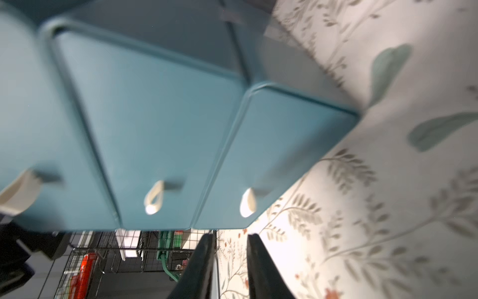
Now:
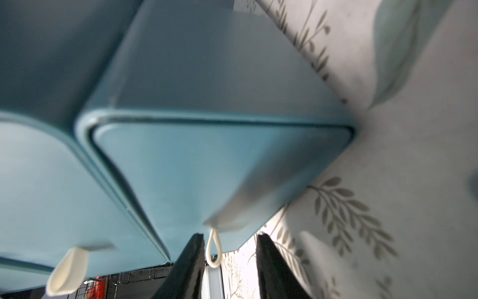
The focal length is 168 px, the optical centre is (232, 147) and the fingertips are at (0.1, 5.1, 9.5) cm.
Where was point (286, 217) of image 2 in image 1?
[302, 186]
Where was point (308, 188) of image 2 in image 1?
[323, 160]
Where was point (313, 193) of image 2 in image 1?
[326, 162]
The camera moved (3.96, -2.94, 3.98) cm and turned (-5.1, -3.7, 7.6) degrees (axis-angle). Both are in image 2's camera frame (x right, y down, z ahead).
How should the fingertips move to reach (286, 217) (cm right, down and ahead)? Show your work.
Match in image 1: (302, 186)
Lens distortion: small
Corrected for the turn = (302, 186) rotated by (5.1, 3.7, -7.6) degrees = (318, 161)
Shift in y = 161 - 217 = -56 px
Pixels from centre = 161 - 147 = 14 px
Depth = (focal length × move down - pixels from centre × move ahead) / shift = (168 × (-2.94) - 14 × 3.98) / (-56) = (-493.92 - 55.72) / (-56) = -549.64 / (-56) = 9.8 cm
Right of the camera ≈ 3.1 cm
Down from the camera ≈ 3.9 cm
From the fingertips = (right, down, depth) - fingertips = (3.1, 3.9, 9.8) - (0.1, 5.1, 9.5) = (3.0, -1.2, 0.3) cm
If I closed now, would that point be between the fingertips? maybe
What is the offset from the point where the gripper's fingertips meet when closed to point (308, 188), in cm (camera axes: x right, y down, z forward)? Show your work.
Match in image 1: (323, 160)
Lens distortion: small
Corrected for the turn = (323, 160) rotated by (5.1, 3.7, -7.6) degrees = (338, 132)
Shift in y = 132 - 188 = -56 px
Pixels from centre = 132 - 147 = -15 px
Depth = (focal length × move down - pixels from centre × move ahead) / shift = (168 × (-2.94) - (-15) × 3.98) / (-56) = (-493.92 - (-59.7)) / (-56) = -434.22 / (-56) = 7.8 cm
Right of the camera = (x - centre x) × depth / focal length = (308 - 232) × 7.8 / 168 = 3.5 cm
Down from the camera = (y - centre y) × depth / focal length = (188 - 147) × 7.8 / 168 = 1.9 cm
From the fingertips = (right, down, depth) - fingertips = (3.5, 1.9, 7.8) - (0.1, 5.1, 9.5) = (3.4, -3.2, -1.7) cm
If I closed now, would that point be between the fingertips? no
